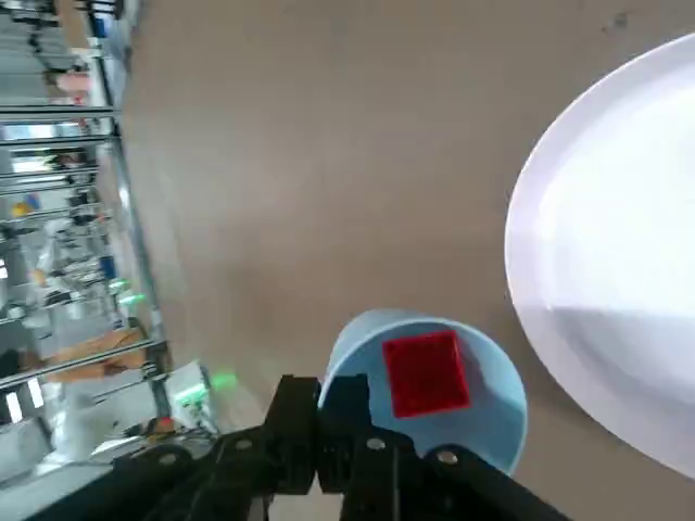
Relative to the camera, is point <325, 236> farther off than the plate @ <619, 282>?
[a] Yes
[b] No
[a] Yes
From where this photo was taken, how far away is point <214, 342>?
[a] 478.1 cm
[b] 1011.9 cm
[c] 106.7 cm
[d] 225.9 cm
[c] 106.7 cm
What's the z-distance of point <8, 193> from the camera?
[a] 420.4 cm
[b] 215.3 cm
[a] 420.4 cm
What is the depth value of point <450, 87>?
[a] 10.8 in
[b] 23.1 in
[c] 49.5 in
[a] 10.8 in
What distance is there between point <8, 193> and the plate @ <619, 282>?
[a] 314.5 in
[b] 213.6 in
[b] 213.6 in
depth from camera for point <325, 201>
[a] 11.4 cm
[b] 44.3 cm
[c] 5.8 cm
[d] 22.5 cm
[b] 44.3 cm
